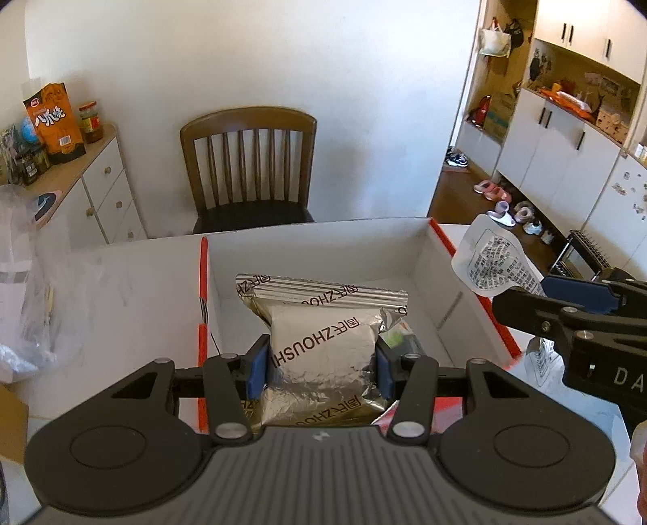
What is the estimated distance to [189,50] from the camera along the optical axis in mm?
680

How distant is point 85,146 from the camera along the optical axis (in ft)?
2.290

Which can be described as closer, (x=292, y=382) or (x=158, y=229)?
(x=292, y=382)

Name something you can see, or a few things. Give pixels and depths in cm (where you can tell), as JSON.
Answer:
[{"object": "white drawer cabinet", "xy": [101, 182], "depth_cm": 71.2}, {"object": "wooden chair", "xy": [249, 162], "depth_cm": 101.7}, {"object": "white table", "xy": [121, 283], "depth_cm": 38.0}, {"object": "clear plastic bag", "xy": [20, 283]}, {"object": "open red box", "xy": [477, 315], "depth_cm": 28.3}, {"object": "silver foil snack packet", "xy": [324, 347], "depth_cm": 12.6}]

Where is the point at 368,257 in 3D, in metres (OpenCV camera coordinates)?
(0.063, -0.014, 0.383)

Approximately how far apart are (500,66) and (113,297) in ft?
10.288

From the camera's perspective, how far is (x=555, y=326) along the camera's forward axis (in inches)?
3.69

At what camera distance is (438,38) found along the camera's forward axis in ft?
2.524

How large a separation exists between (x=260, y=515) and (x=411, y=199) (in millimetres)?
1385

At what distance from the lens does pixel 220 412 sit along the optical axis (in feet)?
0.215

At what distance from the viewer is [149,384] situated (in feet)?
0.262

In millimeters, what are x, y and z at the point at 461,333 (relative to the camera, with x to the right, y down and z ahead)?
(163, 75, 313)

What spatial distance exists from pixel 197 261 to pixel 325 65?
78.3 cm

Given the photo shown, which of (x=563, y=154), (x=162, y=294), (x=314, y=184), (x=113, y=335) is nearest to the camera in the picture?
(x=113, y=335)

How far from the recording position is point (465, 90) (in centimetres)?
221.1

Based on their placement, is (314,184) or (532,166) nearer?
(314,184)

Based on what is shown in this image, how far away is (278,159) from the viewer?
1025 millimetres

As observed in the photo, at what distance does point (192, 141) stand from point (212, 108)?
130mm
